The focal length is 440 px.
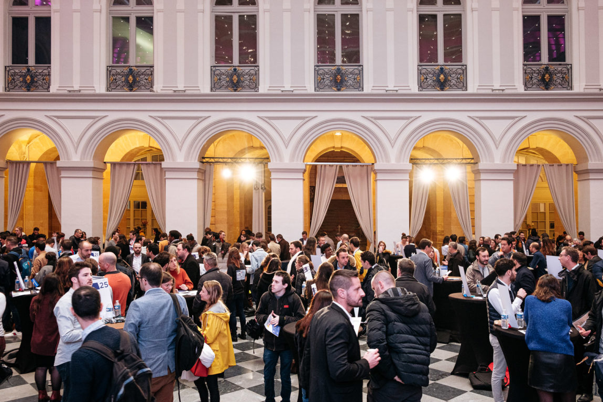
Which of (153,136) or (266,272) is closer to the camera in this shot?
(266,272)

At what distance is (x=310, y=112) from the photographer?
39.0ft

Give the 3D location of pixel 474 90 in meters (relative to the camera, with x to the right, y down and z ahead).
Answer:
(4.66, -2.98, 11.89)

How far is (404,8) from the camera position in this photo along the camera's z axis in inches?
472

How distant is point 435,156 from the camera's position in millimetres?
15744

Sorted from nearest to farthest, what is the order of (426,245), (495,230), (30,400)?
(30,400) < (426,245) < (495,230)

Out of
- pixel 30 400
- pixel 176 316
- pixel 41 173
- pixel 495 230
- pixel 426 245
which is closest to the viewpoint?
pixel 176 316

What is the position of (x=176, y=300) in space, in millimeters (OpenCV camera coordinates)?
(-1043, 824, 3637)

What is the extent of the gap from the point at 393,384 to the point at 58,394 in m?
3.70

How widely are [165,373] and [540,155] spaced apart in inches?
600

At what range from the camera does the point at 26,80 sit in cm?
1194

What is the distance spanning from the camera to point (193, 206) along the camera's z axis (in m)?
11.9

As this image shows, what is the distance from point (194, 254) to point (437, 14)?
953 centimetres

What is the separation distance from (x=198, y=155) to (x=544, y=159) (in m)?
11.7

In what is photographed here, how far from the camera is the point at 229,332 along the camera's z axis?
4.18 metres

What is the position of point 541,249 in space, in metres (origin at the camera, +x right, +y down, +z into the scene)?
(4.55, 0.91, 8.33)

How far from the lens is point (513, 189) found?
470 inches

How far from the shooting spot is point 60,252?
8.38 meters

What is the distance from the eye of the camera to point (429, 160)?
12.9 m

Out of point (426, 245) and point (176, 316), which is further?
point (426, 245)

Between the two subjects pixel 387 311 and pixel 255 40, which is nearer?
pixel 387 311

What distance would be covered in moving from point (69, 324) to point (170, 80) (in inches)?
367

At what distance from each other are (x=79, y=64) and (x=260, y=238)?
6858 millimetres
